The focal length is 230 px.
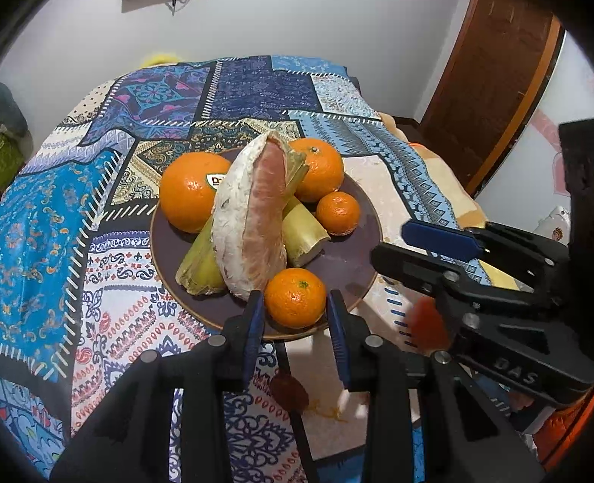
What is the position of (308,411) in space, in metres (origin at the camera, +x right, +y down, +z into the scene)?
(0.007, 0.108, 0.118)

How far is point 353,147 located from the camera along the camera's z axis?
0.301 metres

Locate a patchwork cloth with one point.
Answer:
(44, 229)

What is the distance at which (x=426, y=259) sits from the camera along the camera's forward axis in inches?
3.89

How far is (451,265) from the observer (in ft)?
0.297

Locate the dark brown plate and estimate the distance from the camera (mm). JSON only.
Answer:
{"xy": [350, 259], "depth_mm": 184}

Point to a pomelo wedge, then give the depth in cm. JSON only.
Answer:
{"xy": [255, 217], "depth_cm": 11.0}

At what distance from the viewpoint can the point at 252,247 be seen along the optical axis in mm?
113

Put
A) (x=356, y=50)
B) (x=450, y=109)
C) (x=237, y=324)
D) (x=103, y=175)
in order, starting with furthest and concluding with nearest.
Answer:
(x=450, y=109), (x=356, y=50), (x=103, y=175), (x=237, y=324)

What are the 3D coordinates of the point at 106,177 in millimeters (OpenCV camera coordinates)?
(-209, -69, 183)

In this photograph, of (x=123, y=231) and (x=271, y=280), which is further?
(x=123, y=231)

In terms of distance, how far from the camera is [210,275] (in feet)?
0.423

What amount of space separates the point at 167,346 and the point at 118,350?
40 mm

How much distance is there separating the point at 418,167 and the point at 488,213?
1098 mm

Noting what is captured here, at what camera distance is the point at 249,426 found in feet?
0.348

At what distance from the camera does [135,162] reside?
218 millimetres

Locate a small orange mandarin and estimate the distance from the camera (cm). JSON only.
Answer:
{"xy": [296, 297], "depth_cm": 10.8}

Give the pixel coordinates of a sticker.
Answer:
(214, 180)

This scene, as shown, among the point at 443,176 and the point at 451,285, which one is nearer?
the point at 451,285

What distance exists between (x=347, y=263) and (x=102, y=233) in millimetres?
222

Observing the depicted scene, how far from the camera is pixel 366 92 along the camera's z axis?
4.665 ft

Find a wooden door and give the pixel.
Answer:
(497,82)

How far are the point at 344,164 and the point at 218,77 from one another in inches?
13.19
